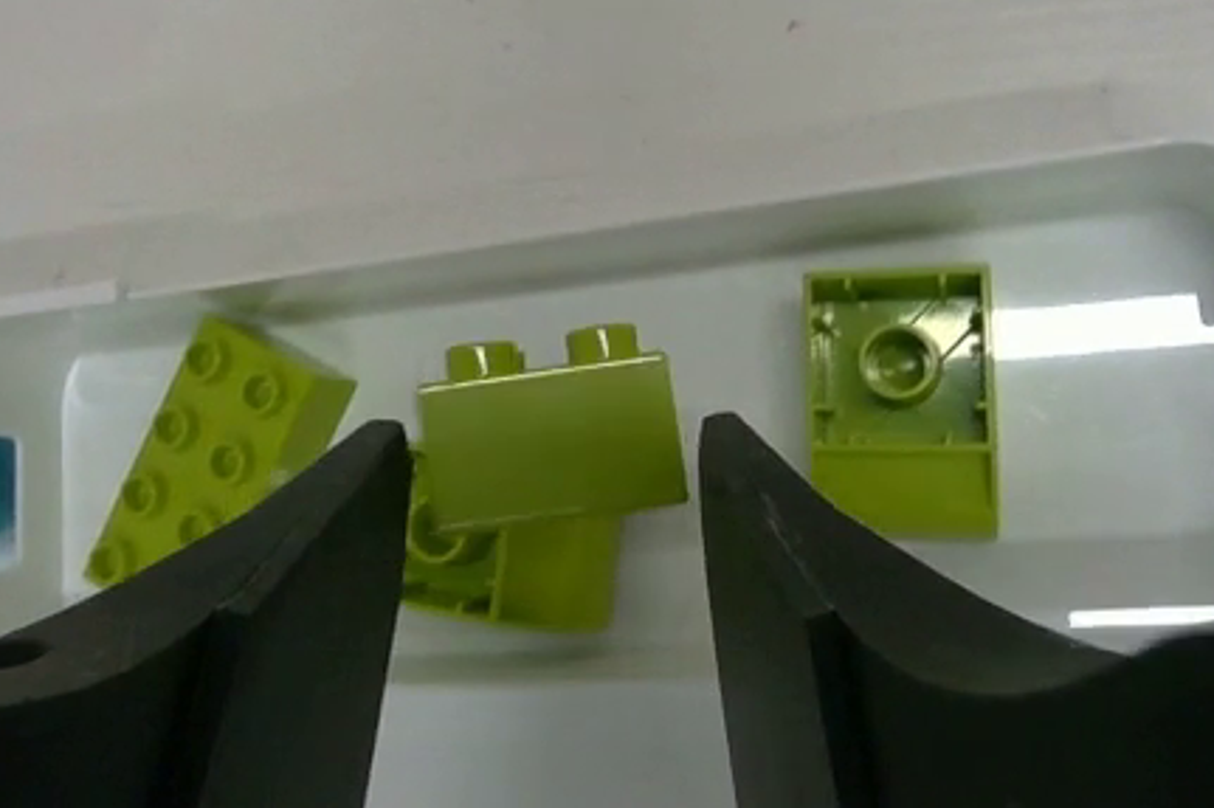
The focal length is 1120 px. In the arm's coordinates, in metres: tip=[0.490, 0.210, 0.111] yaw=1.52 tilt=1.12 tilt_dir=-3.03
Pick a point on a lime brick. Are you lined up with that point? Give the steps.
Lime brick: at (547, 415)
Where the gripper would land if it went straight down: (573, 446)
Offset right in the picture: about -0.003 m
Offset up in the picture: about 0.004 m
Picture right, in the arm's axes = (cos(yaw), sin(yaw)) = (cos(1.52), sin(1.52)) = (0.051, 0.999)
Picture up, in the arm's axes = (-sin(yaw), cos(yaw)) = (-0.999, 0.051)
Move = offset right * picture right + offset up * picture up = -0.003 * (0.051, 0.999) + 0.004 * (-0.999, 0.051) = (-0.004, -0.003) m
Goal = tip + move = (0.490, 0.210) + (-0.004, -0.003) = (0.486, 0.207) m
Distance to move = sqrt((-0.004)^2 + (-0.003)^2) = 0.005 m
Lined up (within 0.02 m)? 0.005 < 0.02, so yes
